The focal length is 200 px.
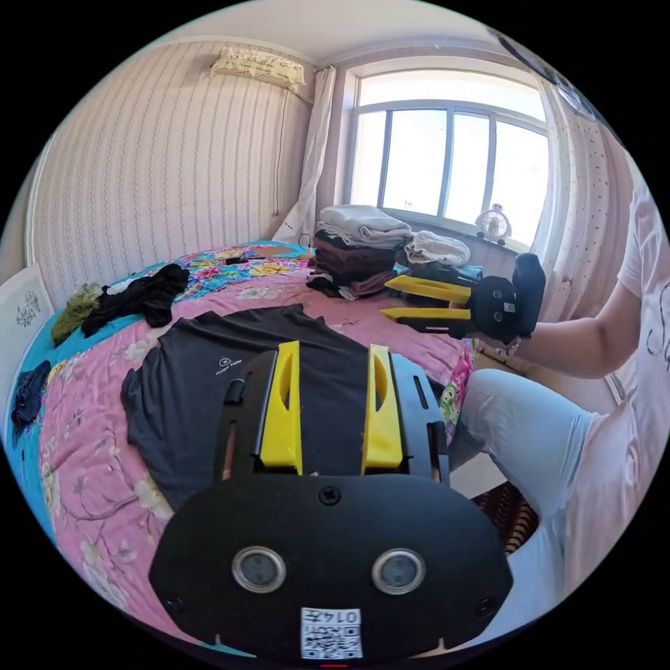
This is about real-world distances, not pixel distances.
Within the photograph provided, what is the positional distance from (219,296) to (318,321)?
0.41 meters

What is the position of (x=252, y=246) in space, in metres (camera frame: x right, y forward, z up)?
(-0.708, 1.425, 0.790)

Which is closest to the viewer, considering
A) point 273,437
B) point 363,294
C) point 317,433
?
point 273,437

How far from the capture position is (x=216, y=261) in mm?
1032

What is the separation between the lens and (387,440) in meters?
0.07

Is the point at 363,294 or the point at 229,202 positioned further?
the point at 229,202

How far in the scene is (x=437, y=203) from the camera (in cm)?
129.5

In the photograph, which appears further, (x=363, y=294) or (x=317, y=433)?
(x=363, y=294)

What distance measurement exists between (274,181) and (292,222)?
1.638ft

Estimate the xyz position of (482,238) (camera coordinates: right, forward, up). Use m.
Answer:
(1.049, 1.069, 0.750)

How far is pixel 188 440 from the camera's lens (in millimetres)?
213

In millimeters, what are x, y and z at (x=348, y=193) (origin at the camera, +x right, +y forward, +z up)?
(113, 1703, 1547)

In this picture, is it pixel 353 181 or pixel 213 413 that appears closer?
pixel 213 413

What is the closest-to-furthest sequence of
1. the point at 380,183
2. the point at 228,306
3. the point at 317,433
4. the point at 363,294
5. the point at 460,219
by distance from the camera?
the point at 317,433 < the point at 228,306 < the point at 363,294 < the point at 460,219 < the point at 380,183

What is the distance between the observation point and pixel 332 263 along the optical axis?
25.99 inches

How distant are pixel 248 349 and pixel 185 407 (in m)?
0.19

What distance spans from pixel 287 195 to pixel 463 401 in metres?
2.27

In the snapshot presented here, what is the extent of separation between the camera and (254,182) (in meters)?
1.37

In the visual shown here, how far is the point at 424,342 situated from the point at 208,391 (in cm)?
50.1

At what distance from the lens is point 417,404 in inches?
3.17

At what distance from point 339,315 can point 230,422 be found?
511 mm

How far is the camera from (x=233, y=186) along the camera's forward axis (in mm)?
1256

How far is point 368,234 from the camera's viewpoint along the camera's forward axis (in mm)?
544
